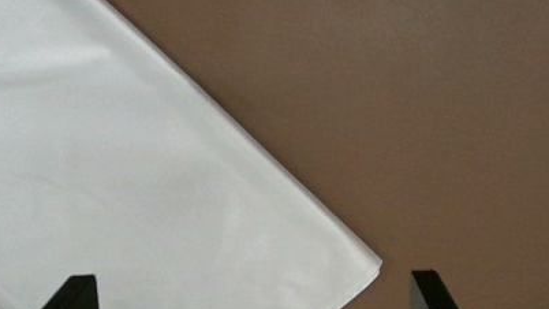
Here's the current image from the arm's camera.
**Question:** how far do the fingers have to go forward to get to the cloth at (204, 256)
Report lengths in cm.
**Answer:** ~31.1 cm

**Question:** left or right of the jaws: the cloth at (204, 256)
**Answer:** left

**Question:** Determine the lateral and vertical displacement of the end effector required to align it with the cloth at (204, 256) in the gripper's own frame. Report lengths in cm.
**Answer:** left: 6.7 cm and down: 13.3 cm

